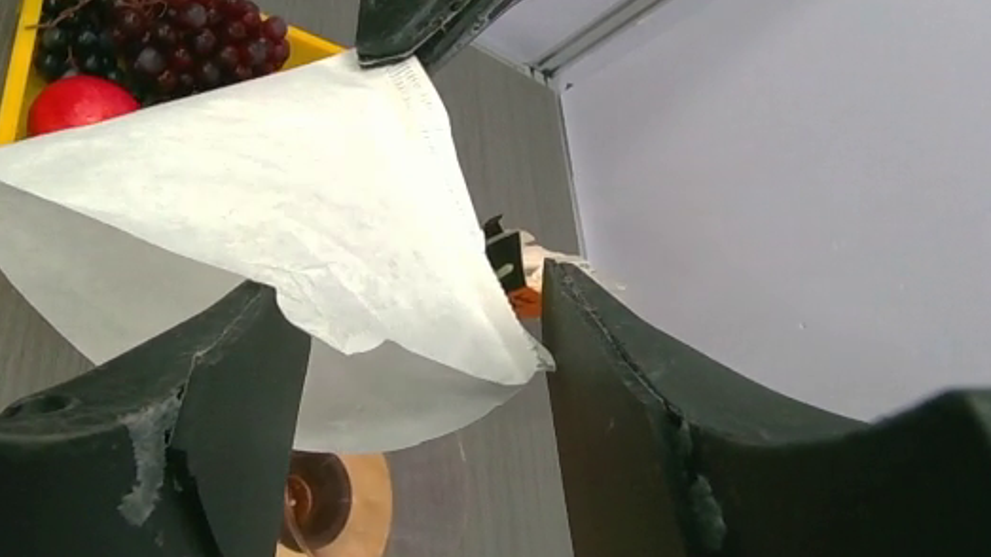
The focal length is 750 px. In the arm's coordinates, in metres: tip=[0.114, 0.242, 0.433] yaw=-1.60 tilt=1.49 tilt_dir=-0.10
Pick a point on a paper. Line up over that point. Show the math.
Paper: at (266, 196)
Where the gripper would land: (424, 274)
Offset right in the picture ≈ -0.031 m
Offset up in the picture ≈ 0.011 m
Picture right, in the arm's axes = (cos(yaw), sin(yaw)) = (cos(-1.60), sin(-1.60)) = (-0.029, -1.000)
Picture up, in the arm's axes = (-sin(yaw), cos(yaw)) = (1.000, -0.029)
Move = offset right · picture right + offset up · picture up = -0.031 · (-0.029, -1.000) + 0.011 · (1.000, -0.029) = (0.012, 0.031) m
New position = tip + move = (0.114, 0.242) + (0.012, 0.031) = (0.126, 0.273) m
Distance to move = √(0.012² + 0.031²) = 0.033 m
Lined up before the move (within 0.02 m)? 0.033 ≥ 0.02, so no
